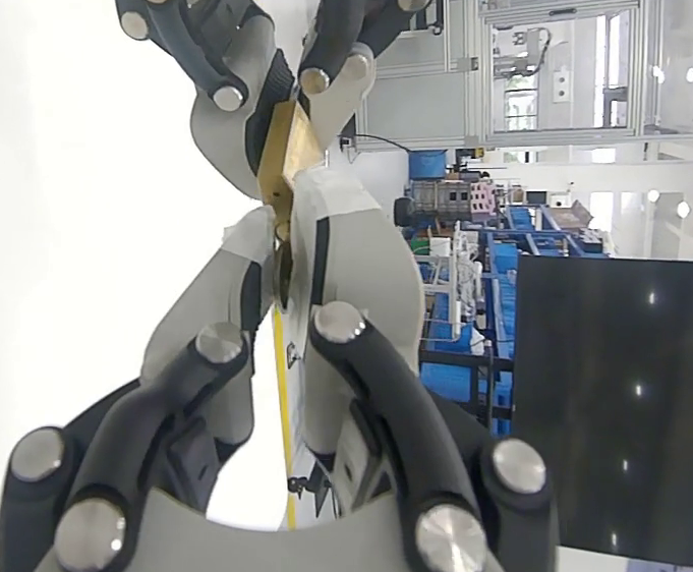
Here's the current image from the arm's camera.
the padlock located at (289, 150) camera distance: 13 cm
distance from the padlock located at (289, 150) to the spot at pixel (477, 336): 354 cm
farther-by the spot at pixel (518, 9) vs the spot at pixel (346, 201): 277 cm
